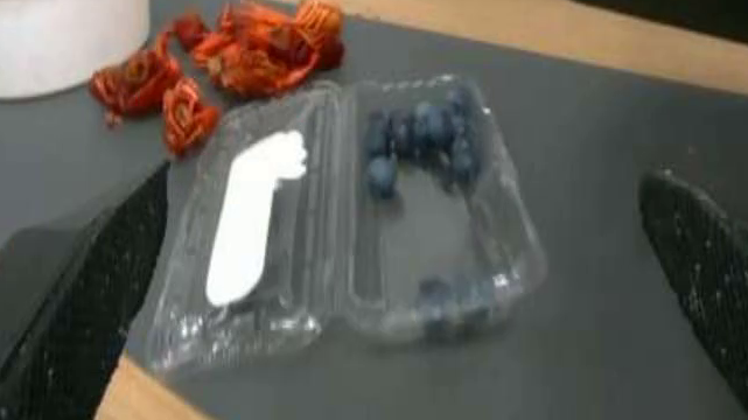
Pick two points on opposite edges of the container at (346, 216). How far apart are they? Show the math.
Real size ≈ 23.3 cm
Opposite edges: (175, 238), (520, 195)
Size in the image = sqrt((520 - 175)^2 + (238 - 195)^2) = 348 px
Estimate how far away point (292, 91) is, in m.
0.514
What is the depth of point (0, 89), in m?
0.522
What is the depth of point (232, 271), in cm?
34.7
